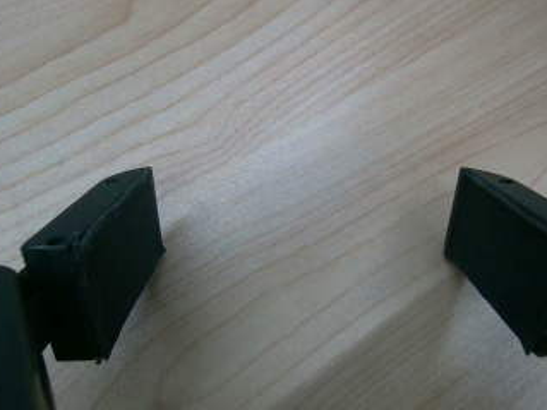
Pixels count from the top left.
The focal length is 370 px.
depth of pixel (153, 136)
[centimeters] It's 12.1 centimeters away.
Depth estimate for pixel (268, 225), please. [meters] 0.109 meters or so.
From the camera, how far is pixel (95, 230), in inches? Close to 2.7 inches.
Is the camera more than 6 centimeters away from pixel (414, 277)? Yes
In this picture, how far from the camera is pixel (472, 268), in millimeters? I'd estimate 88 millimeters.
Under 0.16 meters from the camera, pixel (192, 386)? Yes
